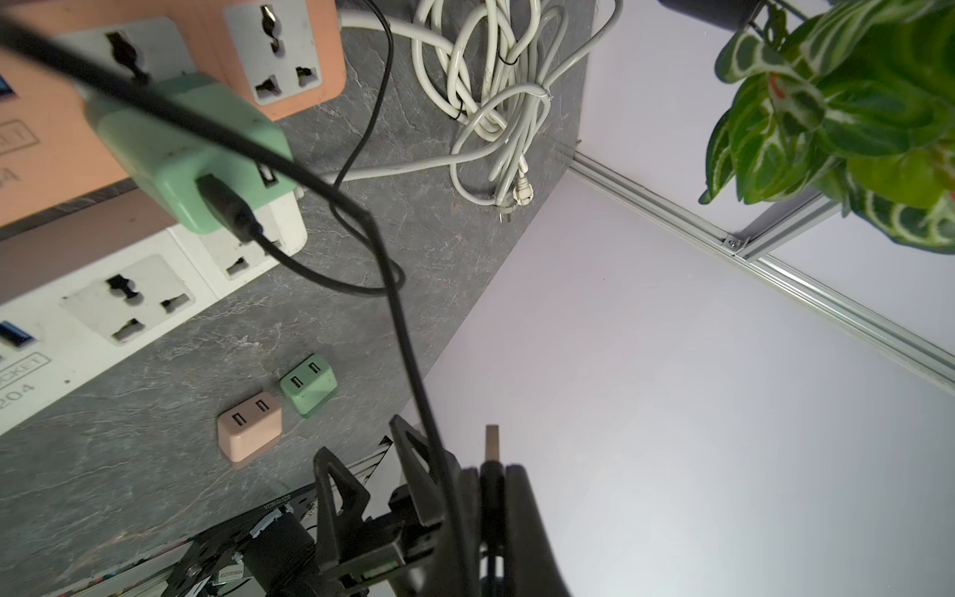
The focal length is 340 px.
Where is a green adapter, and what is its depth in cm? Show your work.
Position in the image: (310, 384)
Edges: (296, 366), (324, 401)
Size in the image = sqrt((324 - 296)**2 + (401 - 366)**2) = 45 px
Real size ~ 4.1 cm
Distance from the camera = focal length * real size / size in the image = 340 * 4.1 / 45 = 31.0 cm
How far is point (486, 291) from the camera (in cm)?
75.4
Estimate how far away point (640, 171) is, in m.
0.681
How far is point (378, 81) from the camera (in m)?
0.222
